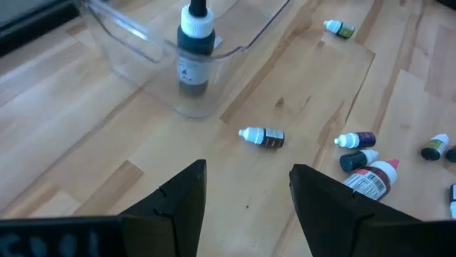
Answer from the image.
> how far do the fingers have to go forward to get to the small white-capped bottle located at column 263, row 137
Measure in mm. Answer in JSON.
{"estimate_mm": 133}
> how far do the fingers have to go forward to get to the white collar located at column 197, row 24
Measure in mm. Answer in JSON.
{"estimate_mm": 111}
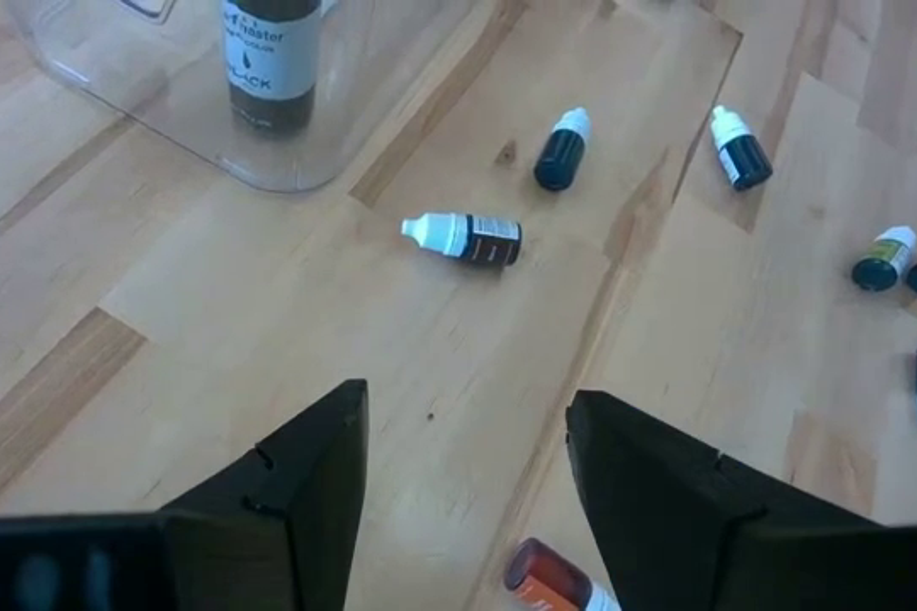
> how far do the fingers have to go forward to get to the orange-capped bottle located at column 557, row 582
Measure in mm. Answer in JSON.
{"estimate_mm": 41}
